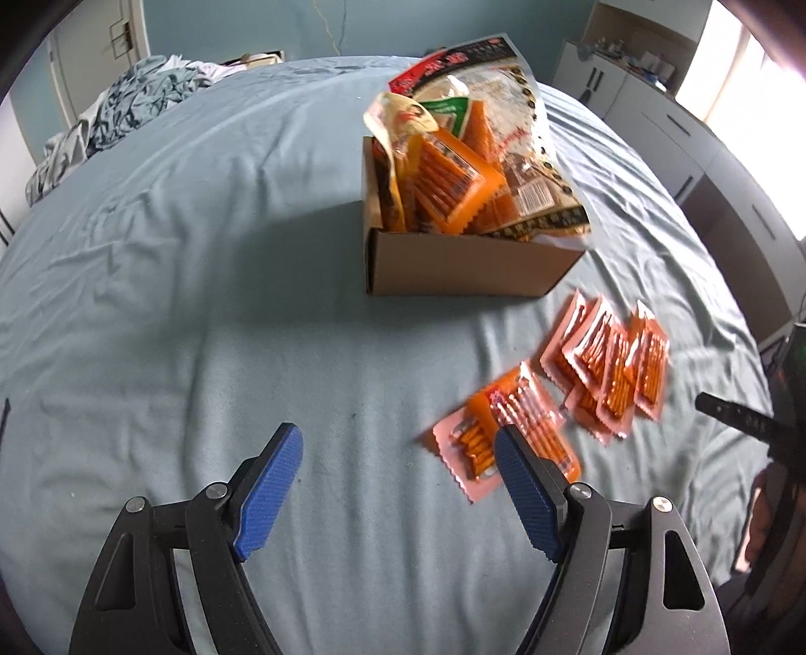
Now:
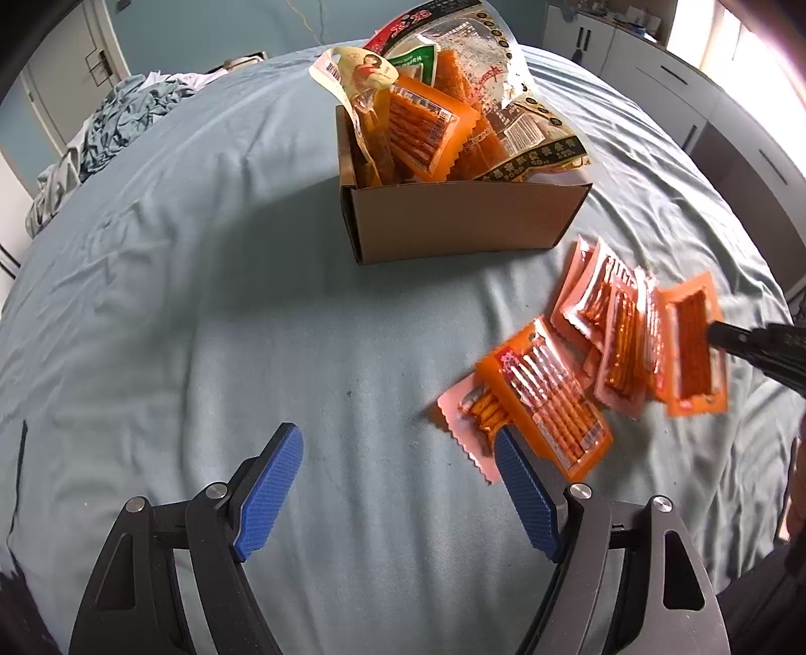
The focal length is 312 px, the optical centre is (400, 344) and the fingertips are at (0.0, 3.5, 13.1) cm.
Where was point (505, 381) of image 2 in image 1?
[492, 415]
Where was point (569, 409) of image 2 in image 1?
[544, 443]
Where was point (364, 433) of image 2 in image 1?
[365, 452]
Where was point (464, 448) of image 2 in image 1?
[452, 471]
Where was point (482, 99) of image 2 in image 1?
[504, 158]
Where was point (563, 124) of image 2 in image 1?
[573, 193]
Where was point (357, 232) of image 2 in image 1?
[374, 268]
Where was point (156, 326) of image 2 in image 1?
[162, 326]
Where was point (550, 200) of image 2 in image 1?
[549, 258]
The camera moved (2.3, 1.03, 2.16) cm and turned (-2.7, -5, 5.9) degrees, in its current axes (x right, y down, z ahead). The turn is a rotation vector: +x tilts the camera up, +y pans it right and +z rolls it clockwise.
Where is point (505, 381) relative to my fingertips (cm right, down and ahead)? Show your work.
Match in image 1: (492, 415)
Lens distortion: small
Corrected for the turn = (492, 415) rotated by (2.7, 5, -5.9) degrees = (528, 390)
Parallax in x = 528 - 505 = 23 px
Pixels from centre = 528 - 400 = 128 px
Depth = (focal length * move right - pixels from centre * move ahead) / parallax = (312 * 2.3 - 128 * 2.16) / 23 = (717.6 - 276.48) / 23 = 441.12 / 23 = 19.2 cm
Right of the camera ~ 6.8 cm
Down from the camera ~ 2.4 cm
From the fingertips = (right, down, depth) - fingertips = (6.8, 2.4, 19.2) - (0.0, 3.5, 13.1) = (6.8, -1.1, 6.1) cm
Between the fingers? no
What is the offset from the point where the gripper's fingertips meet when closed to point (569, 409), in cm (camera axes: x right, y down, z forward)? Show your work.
Match in image 1: (544, 443)
Lens distortion: too large to triangulate
Depth by eye ~ 18.4 cm
Right of the camera ~ 11.4 cm
Down from the camera ~ 4.4 cm
From the fingertips = (right, down, depth) - fingertips = (11.4, 4.4, 18.4) - (0.0, 3.5, 13.1) = (11.4, 0.9, 5.3) cm
Between the fingers? no
